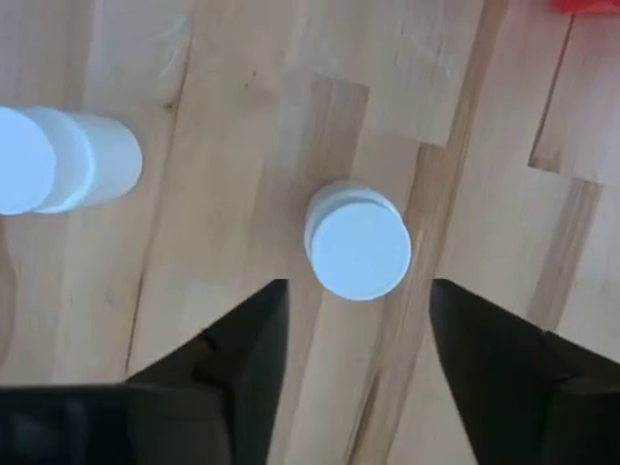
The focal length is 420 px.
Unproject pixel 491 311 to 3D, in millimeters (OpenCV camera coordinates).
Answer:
(37, 16, 83)

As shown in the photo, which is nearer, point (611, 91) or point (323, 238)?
point (323, 238)

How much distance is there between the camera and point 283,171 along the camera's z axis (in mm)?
213

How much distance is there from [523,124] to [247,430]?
7.80 inches

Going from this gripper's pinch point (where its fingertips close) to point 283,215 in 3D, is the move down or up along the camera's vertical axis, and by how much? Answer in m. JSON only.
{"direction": "up", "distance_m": 0.027}

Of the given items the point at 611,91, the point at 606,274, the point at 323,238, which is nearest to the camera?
the point at 323,238

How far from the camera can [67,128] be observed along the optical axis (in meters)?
0.155

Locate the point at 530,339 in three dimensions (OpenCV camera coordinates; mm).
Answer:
(38, 18, 70)

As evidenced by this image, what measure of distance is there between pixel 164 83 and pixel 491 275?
0.193m

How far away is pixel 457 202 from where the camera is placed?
0.701 feet

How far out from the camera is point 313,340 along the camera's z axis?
232 mm

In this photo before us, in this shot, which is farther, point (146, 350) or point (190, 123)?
point (146, 350)

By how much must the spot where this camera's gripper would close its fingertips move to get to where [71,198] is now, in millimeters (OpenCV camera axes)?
(-103, -30, 49)

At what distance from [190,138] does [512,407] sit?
0.185 metres

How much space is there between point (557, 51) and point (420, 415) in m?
0.207

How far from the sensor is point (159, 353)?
0.235 meters

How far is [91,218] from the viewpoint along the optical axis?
0.718 ft

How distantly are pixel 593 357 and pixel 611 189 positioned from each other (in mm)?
189

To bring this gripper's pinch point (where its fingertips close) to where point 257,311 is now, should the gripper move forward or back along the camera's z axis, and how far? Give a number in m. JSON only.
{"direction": "back", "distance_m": 0.023}

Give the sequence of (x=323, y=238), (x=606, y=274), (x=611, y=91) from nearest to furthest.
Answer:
(x=323, y=238)
(x=611, y=91)
(x=606, y=274)

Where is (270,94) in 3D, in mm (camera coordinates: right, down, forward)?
(-19, -67, 205)

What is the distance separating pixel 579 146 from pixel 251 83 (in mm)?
168

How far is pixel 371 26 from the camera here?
198 mm

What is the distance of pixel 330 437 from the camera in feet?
0.807

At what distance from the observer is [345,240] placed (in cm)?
14.9

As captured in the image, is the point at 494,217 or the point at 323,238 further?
the point at 494,217

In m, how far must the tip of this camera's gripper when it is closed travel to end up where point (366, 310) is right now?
0.124
